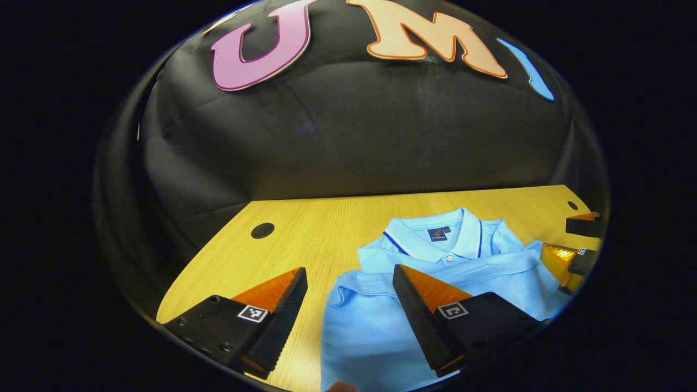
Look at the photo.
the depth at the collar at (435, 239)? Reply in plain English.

Roughly 242 mm.

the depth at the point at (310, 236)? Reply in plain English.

Roughly 307 mm.

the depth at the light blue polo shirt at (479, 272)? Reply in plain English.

Roughly 151 mm.

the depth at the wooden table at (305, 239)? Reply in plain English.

Roughly 298 mm.

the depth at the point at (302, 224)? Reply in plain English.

Roughly 343 mm.

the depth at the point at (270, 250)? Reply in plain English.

Roughly 277 mm.

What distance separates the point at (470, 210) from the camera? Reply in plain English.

Roughly 297 mm.

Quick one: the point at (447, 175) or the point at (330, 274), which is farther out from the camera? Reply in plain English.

It's the point at (447, 175).

